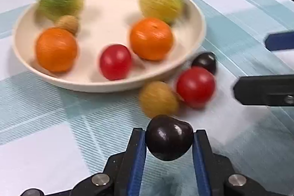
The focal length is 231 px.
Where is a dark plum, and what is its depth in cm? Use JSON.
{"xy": [168, 143], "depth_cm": 10.5}
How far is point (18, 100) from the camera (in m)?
0.202
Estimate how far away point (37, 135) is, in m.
0.179
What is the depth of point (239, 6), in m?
0.401
